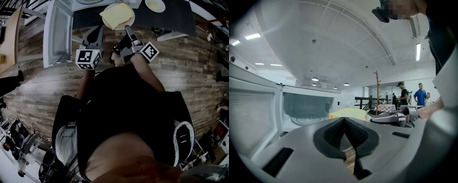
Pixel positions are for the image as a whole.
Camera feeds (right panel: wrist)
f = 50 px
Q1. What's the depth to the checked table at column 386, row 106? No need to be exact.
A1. 1.6 metres

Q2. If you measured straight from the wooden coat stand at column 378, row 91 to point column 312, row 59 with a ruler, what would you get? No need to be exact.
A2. 4.1 metres

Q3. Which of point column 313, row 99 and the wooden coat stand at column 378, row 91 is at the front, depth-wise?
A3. point column 313, row 99

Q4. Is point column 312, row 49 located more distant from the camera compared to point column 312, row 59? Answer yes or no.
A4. no

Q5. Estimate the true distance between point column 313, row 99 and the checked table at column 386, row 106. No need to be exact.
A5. 2.2 metres

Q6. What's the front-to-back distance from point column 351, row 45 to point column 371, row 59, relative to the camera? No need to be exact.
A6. 0.8 metres

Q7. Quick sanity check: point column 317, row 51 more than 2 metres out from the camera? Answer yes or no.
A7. yes

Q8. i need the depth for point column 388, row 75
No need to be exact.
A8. 3.1 metres

